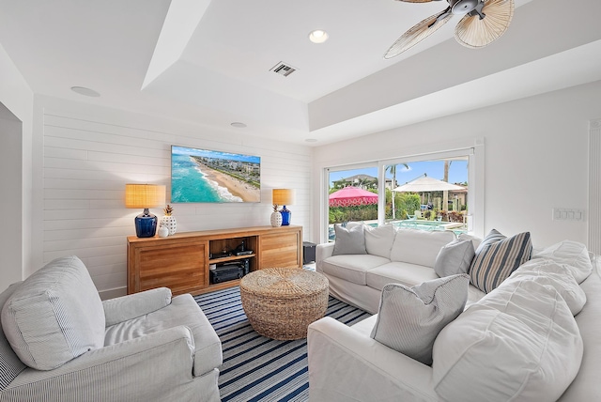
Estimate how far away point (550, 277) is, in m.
1.09
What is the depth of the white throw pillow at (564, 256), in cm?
153.7
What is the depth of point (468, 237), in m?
2.52
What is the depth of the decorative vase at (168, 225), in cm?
319.1
